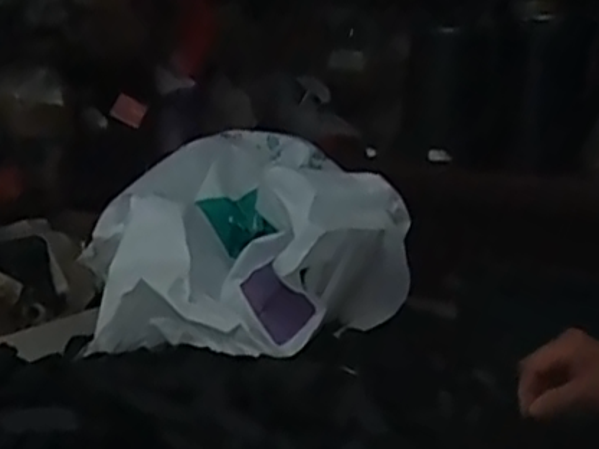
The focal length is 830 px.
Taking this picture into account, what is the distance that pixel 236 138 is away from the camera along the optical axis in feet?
3.399

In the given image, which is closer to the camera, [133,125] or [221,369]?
[221,369]

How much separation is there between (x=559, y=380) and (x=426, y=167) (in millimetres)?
609

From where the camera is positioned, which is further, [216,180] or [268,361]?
[216,180]

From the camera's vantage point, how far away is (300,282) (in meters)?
0.846

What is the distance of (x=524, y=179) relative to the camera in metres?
1.316

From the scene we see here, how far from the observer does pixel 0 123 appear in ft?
7.888

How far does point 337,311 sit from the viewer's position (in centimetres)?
87.9

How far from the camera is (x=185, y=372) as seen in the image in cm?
70.0

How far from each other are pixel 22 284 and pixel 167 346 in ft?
5.519

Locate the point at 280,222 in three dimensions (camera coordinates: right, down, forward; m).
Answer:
(-0.020, -0.002, 0.841)

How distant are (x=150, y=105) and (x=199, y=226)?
6.996 feet

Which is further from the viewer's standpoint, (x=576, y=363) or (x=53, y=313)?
(x=53, y=313)

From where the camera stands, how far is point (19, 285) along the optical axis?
2361 millimetres

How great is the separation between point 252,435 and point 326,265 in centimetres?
24.5

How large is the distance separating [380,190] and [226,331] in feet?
0.699

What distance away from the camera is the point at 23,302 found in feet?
7.772

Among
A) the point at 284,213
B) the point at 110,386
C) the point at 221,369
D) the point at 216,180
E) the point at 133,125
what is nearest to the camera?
the point at 110,386

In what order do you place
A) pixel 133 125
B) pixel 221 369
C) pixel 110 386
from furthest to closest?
pixel 133 125 → pixel 221 369 → pixel 110 386

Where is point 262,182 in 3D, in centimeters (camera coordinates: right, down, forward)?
(-3.7, -4.2, 82.6)

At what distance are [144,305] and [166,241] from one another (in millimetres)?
67

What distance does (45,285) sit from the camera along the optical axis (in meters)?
2.414

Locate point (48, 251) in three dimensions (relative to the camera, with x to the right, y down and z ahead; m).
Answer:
(-0.738, 0.078, 2.436)
